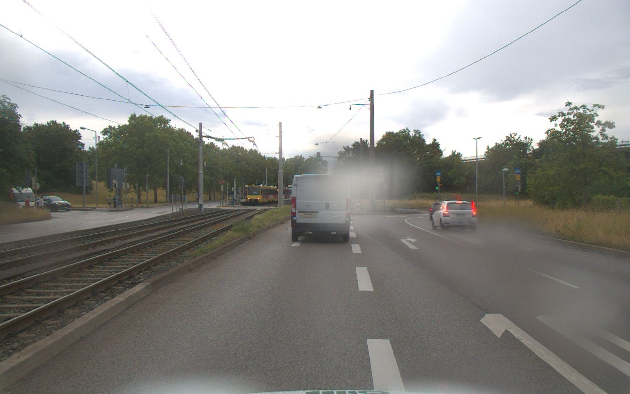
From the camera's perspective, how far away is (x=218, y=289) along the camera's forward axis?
8.76 metres

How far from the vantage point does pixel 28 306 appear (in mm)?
8130

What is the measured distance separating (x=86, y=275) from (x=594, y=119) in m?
23.3

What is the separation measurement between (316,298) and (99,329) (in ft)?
10.5

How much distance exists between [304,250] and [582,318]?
9152mm

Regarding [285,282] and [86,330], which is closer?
[86,330]

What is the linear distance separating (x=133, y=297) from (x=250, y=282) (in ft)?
8.53

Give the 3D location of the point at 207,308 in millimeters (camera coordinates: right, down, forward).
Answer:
(-1528, 1483, 7185)

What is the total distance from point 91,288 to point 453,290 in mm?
5955

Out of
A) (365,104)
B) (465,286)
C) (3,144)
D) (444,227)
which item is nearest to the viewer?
(465,286)

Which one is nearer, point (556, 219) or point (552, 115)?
point (556, 219)

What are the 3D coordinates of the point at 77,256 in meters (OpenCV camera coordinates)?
(-6.30, 1.54, 13.76)

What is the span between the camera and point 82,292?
9353 mm

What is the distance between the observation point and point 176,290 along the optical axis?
28.4 feet

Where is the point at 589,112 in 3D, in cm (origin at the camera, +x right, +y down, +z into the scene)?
(1306, -377, 2566)

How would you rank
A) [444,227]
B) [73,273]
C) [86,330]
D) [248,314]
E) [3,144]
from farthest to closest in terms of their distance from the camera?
[3,144] > [444,227] > [73,273] > [248,314] > [86,330]

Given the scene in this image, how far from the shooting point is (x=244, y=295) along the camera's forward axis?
8.16 metres

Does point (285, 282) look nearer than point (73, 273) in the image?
Yes

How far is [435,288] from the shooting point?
363 inches

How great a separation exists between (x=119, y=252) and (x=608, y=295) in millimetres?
11921

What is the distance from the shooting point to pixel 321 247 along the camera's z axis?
16.6 metres

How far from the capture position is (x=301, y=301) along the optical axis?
785cm

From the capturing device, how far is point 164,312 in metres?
7.01
